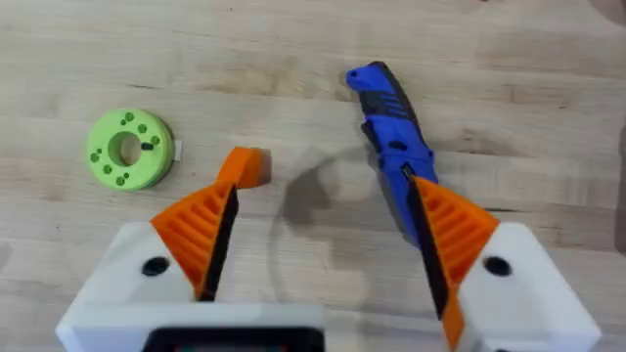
**Find the true width of the green disc at (122, 123).
1) 1in 2) 2in 3) 7in 4) 4in**
4

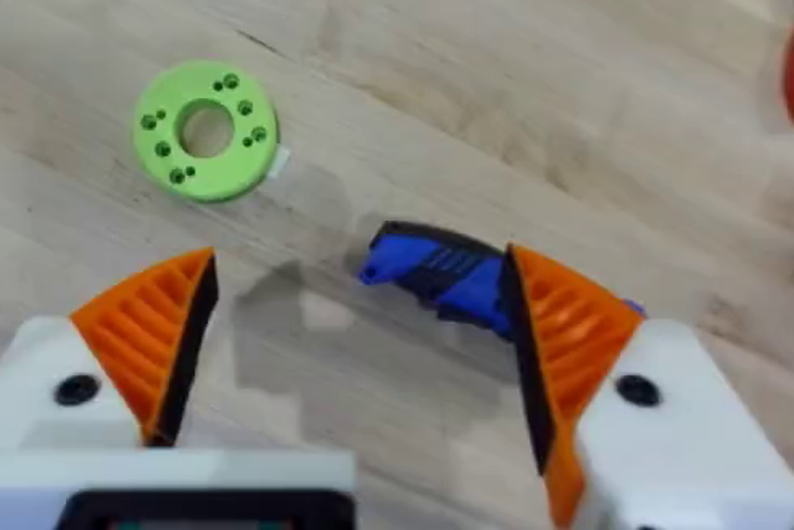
**Find the true width of the green perforated disc at (213, 178).
1) 3in 2) 1in 3) 2in**
1

